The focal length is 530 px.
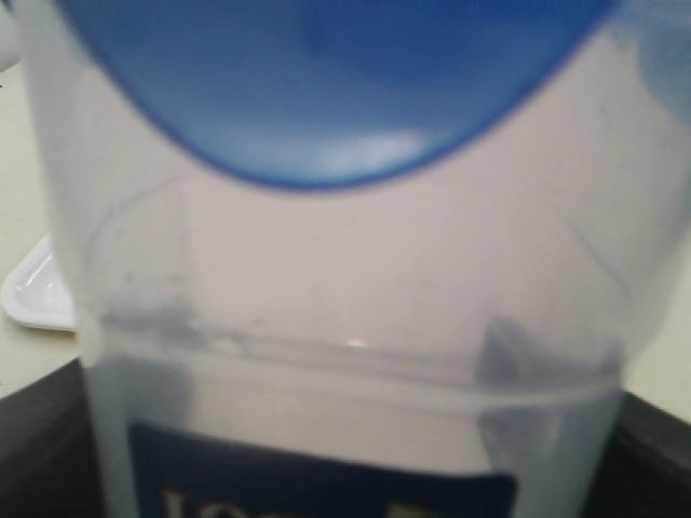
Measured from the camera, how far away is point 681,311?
25.3 centimetres

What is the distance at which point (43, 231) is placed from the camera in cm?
33.2

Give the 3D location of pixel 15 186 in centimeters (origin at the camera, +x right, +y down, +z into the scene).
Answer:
(-23.1, -3.4, 37.8)

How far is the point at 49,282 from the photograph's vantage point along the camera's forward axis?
0.291m

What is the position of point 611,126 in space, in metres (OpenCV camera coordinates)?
(0.135, -0.055, 0.270)

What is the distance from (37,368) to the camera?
0.244 m

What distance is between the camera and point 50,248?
312 mm

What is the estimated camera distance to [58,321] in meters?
0.264

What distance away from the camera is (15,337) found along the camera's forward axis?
26.0 cm

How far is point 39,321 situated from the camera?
0.262m

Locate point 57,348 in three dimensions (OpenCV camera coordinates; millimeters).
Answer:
(-135, 53, 253)

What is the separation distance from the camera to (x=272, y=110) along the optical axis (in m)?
0.247
